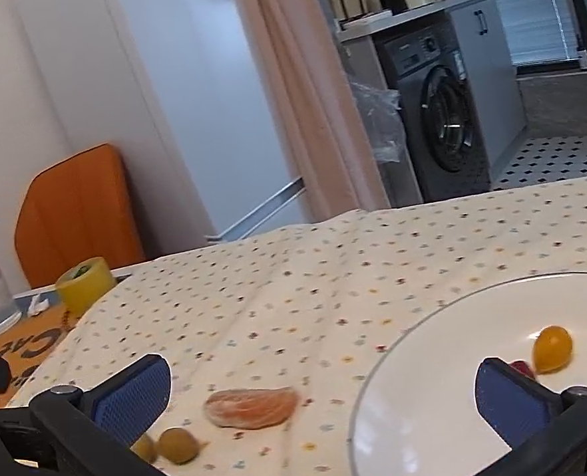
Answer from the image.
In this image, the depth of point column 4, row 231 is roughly 127.9 centimeters.
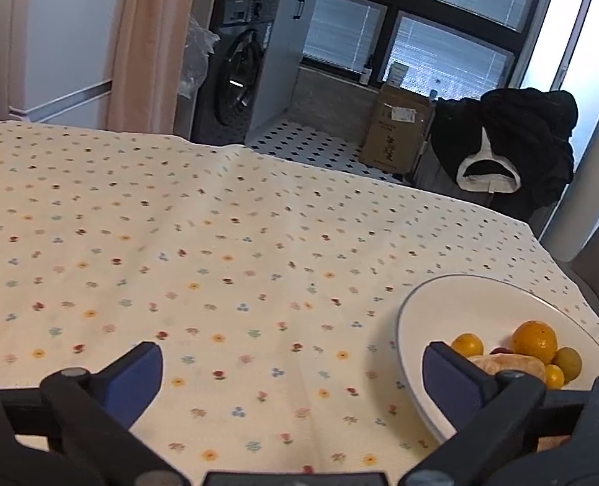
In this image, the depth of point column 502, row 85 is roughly 250.5 centimeters.
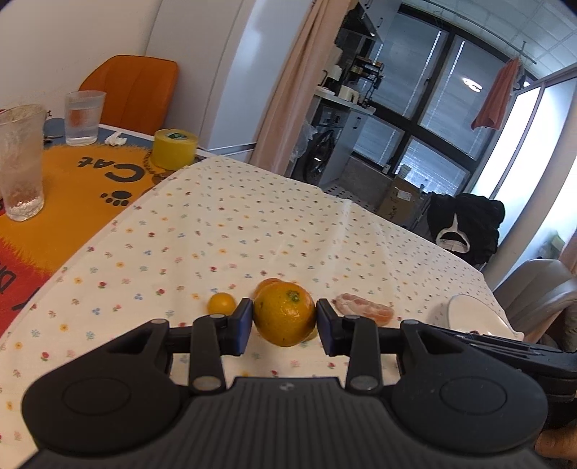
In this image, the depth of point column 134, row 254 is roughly 24.1 centimeters.
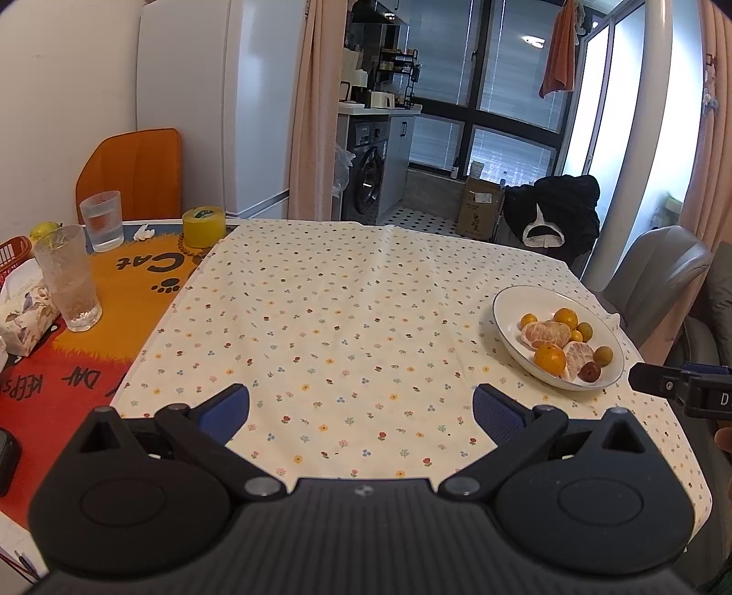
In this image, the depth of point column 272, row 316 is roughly 41.4 centimeters.
